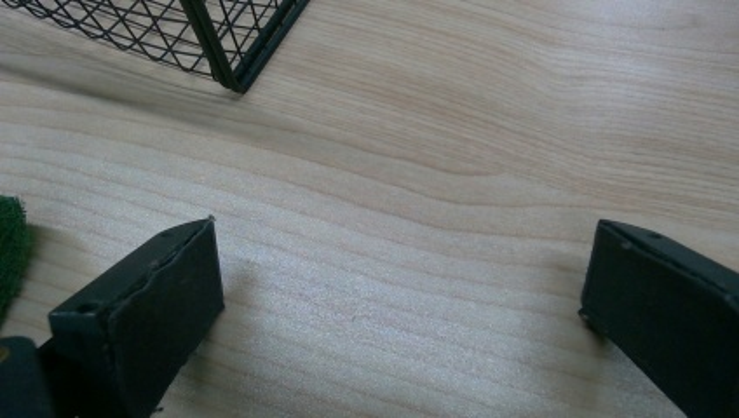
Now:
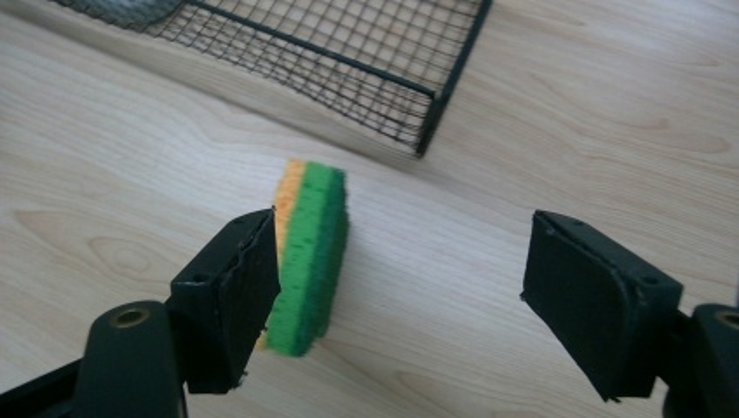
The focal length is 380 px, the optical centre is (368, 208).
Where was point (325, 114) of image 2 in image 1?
[64, 42]
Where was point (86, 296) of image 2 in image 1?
out of view
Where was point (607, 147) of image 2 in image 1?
[603, 60]
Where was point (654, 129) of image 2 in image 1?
[681, 30]
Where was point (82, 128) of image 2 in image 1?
out of view
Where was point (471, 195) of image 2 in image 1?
[339, 159]
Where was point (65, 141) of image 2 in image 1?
out of view
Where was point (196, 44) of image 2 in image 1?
out of view
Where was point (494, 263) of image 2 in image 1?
[393, 303]
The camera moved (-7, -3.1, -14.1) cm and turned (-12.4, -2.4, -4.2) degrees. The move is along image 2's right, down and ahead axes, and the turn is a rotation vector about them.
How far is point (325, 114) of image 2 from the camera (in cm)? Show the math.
Match in image 1: (64, 42)
Lens distortion: small
With the camera's turn undone = (64, 42) rotated by (12.4, 2.4, 4.2) degrees = (68, -85)
Disparity in x = 68 - 325 = -257 px
Pixels from centre = 68 - 368 = -300 px
Depth = (focal length × move right - pixels from centre × move ahead) / disparity = (380 × (-7) - (-300) × (-14.1)) / (-257) = (-2660 - 4230) / (-257) = -6890 / (-257) = 26.8 cm
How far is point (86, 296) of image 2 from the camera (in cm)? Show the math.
Match in image 1: out of view, so can't triangulate
Depth ≈ 23.6 cm
